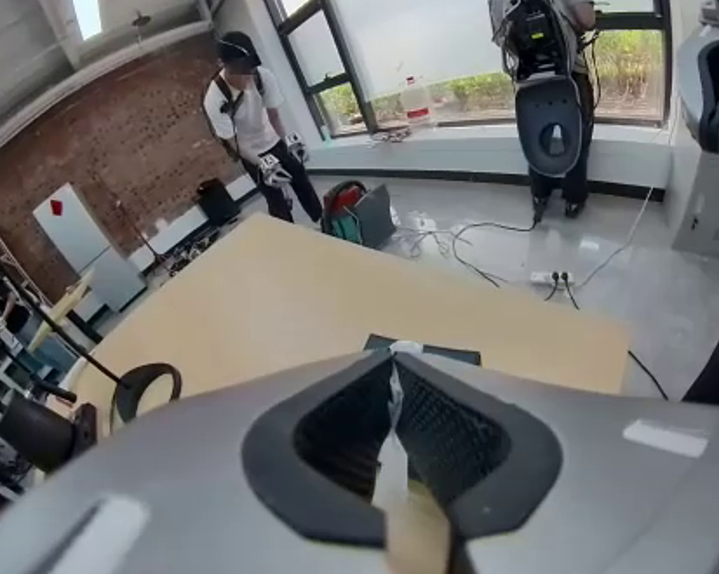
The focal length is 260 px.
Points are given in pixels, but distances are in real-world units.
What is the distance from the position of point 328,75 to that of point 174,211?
9.033ft

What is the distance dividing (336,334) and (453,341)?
167 mm

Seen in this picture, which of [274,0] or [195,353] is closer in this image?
[195,353]

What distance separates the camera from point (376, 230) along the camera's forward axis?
5.502 ft

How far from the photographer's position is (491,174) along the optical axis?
1715 millimetres

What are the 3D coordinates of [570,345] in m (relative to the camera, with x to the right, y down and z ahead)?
(0.233, 0.078, 0.248)

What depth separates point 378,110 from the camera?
2.302 m

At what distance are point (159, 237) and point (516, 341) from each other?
4204mm

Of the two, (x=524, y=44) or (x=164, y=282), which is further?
(x=164, y=282)

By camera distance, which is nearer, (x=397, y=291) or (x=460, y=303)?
(x=460, y=303)

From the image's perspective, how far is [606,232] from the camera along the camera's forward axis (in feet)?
3.571

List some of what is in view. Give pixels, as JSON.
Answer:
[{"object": "box", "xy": [425, 353]}, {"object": "tissue", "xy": [392, 399]}]

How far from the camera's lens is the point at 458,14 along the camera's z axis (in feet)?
3.716

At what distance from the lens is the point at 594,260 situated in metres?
1.048

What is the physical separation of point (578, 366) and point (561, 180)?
1.640 metres

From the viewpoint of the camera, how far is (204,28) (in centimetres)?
226.4

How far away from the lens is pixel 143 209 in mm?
2924

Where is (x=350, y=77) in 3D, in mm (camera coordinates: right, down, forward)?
(-137, -2107, 2123)
